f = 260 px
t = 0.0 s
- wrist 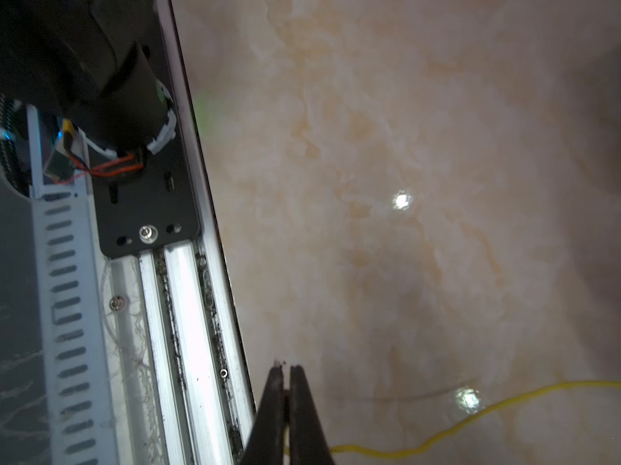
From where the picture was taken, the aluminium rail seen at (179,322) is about 18.1 centimeters away.
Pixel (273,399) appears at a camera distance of 7.5 centimeters.
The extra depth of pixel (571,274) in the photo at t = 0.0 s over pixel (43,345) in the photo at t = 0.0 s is 8.7 centimeters.
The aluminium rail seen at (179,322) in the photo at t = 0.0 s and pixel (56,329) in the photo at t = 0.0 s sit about 8.2 centimeters from each other.
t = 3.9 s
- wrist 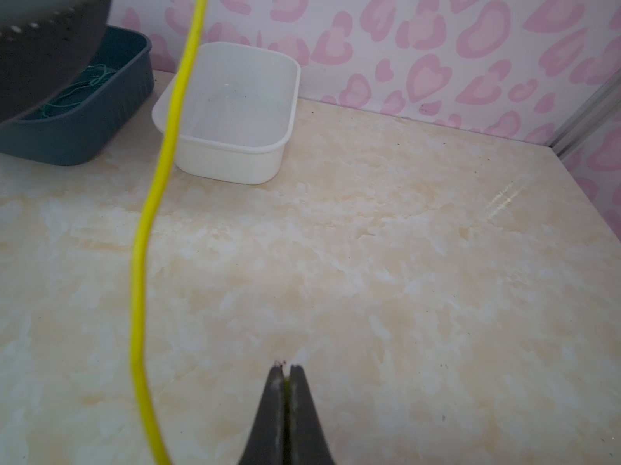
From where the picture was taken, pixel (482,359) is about 27.2 centimeters away.
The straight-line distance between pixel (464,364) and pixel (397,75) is 44.4 centimeters.
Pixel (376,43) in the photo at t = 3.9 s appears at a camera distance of 45.5 centimeters.
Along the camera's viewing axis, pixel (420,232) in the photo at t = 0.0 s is 23.0 centimeters out.
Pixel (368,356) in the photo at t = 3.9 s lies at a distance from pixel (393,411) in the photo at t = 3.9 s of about 4.3 centimeters.
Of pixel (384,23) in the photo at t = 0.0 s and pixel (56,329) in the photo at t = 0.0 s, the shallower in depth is pixel (56,329) in the photo at t = 0.0 s.
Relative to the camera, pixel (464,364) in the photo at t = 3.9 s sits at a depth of 26.5 centimeters.
